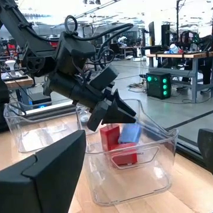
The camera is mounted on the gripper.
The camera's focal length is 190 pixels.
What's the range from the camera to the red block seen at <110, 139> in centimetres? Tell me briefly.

Maybe 46.9 centimeters.

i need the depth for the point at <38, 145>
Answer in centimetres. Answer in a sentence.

I'd say 55.8 centimeters.

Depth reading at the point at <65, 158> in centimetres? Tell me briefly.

Close to 8.3 centimeters.

